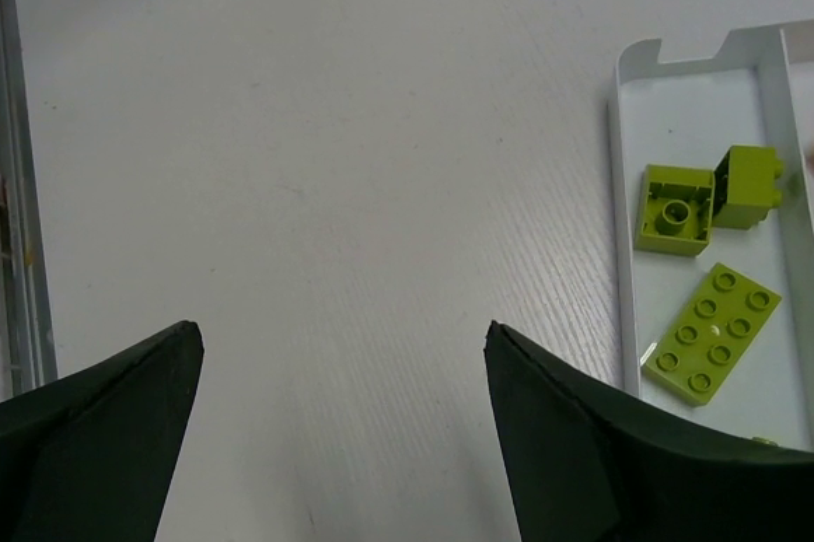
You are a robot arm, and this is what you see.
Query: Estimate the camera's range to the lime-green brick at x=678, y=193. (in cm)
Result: Depth: 28.7cm.
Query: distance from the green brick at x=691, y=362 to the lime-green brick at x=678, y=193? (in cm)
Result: approx 8.9cm
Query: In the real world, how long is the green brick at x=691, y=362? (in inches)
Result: Around 2.6in long.
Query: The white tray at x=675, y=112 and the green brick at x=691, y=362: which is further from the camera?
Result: The white tray lies farther out.
